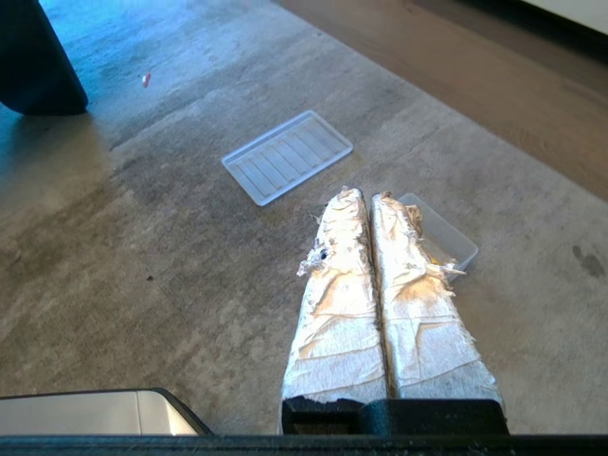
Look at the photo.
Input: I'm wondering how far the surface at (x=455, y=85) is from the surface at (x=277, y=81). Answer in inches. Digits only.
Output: 19.2
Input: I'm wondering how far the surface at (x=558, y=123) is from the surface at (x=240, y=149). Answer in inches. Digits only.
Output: 30.9
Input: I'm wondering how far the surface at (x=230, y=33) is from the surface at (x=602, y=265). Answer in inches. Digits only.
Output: 47.9
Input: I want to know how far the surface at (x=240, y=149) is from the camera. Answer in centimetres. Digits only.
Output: 101.9
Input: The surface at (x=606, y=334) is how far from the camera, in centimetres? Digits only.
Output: 67.1
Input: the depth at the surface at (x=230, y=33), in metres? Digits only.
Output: 1.332
